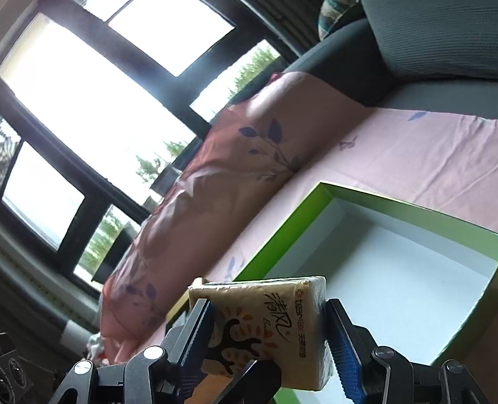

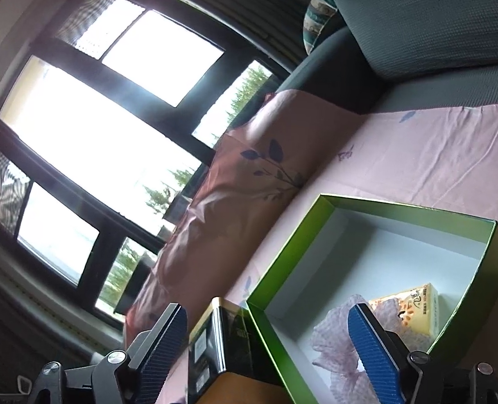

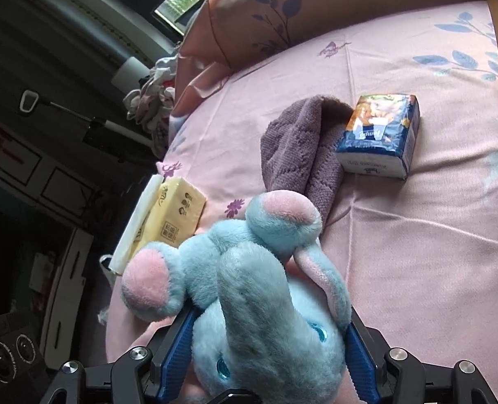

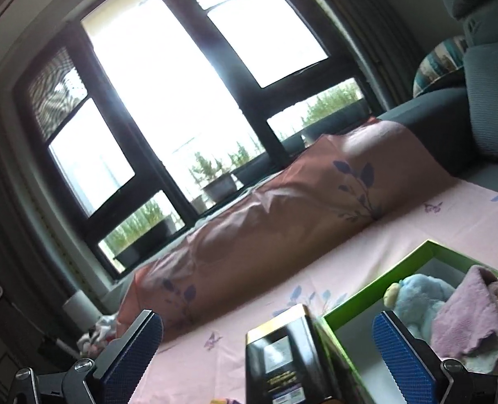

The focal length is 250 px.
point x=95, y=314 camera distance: 1055 mm
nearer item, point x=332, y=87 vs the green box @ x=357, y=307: the green box @ x=357, y=307
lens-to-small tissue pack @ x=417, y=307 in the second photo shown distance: 164 mm
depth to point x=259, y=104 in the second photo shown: 1398 mm
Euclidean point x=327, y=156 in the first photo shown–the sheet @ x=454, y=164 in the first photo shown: 311 mm
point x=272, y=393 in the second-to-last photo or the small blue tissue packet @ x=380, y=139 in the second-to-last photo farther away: the small blue tissue packet @ x=380, y=139 in the second-to-last photo
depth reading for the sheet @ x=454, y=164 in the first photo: 258 mm
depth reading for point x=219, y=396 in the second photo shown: 194 mm
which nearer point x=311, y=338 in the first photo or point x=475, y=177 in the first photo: point x=311, y=338 in the first photo
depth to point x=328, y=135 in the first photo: 600 mm
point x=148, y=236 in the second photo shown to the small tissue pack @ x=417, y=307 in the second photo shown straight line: 1372 mm
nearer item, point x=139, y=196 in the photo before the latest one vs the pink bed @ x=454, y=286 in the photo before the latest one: the pink bed @ x=454, y=286 in the photo before the latest one
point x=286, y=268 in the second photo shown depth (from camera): 358 mm
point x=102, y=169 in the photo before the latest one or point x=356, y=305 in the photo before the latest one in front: point x=356, y=305 in the photo before the latest one
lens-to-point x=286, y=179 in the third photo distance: 175 mm
